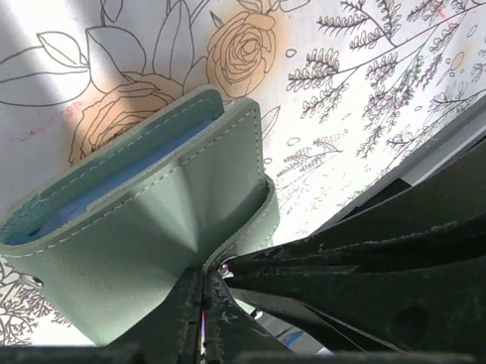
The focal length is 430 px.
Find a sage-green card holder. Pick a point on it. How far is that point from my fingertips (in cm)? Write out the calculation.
Where the fingertips would meet: pixel (201, 276), depth: about 14.9 cm
Sage-green card holder: pixel (132, 233), depth: about 12.2 cm
Ahead = object depth - fingertip depth = 12.2 - 14.9 = -2.7 cm
Right of the fingertips: about -1.9 cm
Down from the fingertips: about -1.6 cm
Total distance = sqrt(ahead^2 + right^2 + down^2) = sqrt((-2.7)^2 + (-1.9)^2 + (-1.6)^2) = 3.7 cm
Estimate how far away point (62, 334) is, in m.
0.15
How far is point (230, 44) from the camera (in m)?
0.12
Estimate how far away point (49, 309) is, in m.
0.14
